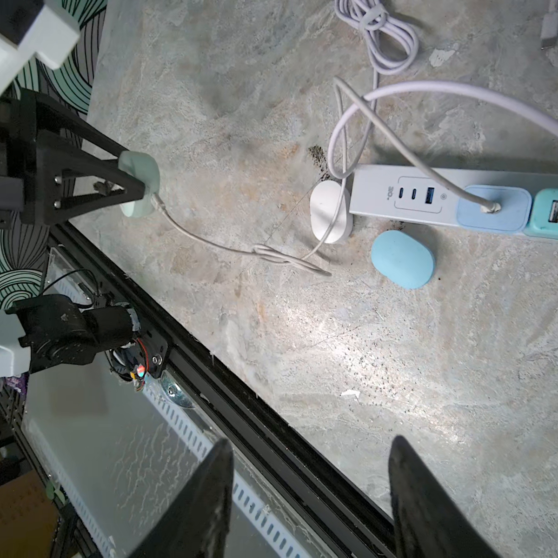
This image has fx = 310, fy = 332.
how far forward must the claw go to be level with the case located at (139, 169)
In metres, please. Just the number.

0.228

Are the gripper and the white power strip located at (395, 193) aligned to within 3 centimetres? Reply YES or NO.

NO

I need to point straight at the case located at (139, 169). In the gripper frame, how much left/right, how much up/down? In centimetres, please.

left 15.0; up 4.2

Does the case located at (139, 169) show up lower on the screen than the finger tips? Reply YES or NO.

NO

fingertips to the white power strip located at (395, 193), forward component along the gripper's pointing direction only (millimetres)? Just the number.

215

